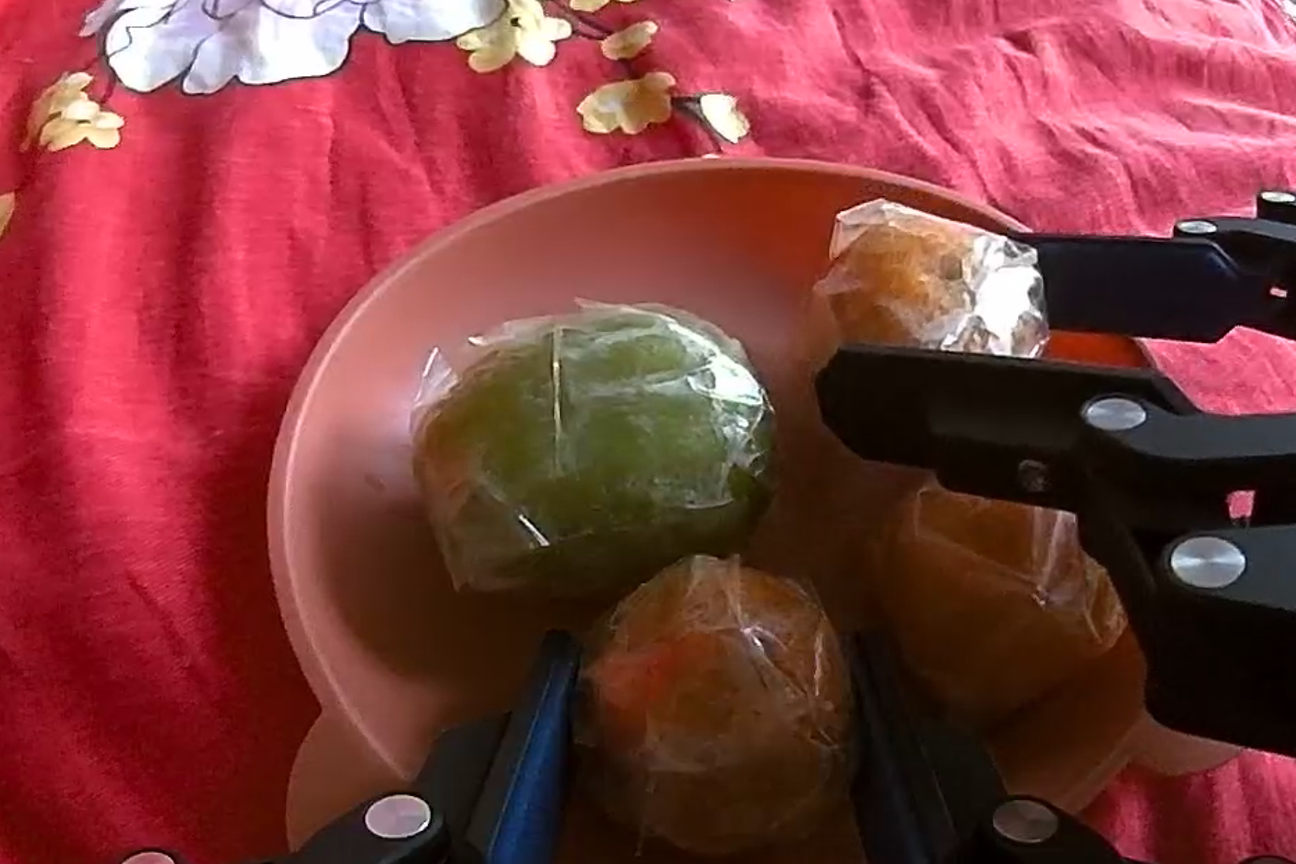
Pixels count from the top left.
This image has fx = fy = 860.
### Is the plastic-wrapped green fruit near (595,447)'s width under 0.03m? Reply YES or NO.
NO

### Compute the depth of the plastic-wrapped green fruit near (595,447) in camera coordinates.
11.3cm

